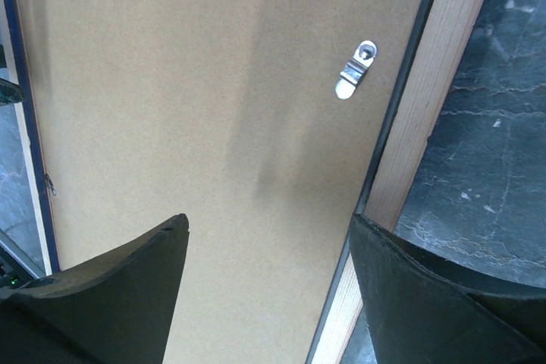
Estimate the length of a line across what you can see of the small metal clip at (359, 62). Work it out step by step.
Real span ~ 2.6 cm
Opposite edges: (338, 97), (372, 42)
Span in pixels = sqrt((372 - 338)**2 + (97 - 42)**2) = 65 px
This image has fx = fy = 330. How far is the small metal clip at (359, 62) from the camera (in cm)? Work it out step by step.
Distance = focal length * real span / span in pixels = 330 * 2.6 / 65 = 13.2 cm
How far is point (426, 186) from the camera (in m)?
0.151
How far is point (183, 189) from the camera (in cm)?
22.3
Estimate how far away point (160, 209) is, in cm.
24.4
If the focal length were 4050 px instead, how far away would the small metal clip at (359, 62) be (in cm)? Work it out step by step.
Distance = focal length * real span / span in pixels = 4050 * 2.6 / 65 = 162.0 cm
